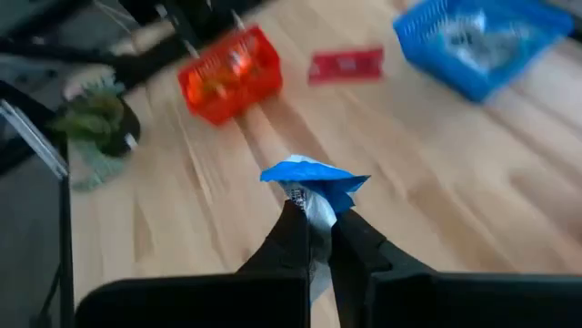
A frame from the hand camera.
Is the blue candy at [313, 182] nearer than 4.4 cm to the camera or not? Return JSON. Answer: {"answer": false}
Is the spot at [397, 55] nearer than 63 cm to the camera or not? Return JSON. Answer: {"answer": true}
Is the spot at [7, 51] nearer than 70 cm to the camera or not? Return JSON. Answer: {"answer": true}
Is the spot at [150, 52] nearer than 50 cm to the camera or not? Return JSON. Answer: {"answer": false}
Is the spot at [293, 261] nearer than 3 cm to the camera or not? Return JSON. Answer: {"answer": false}
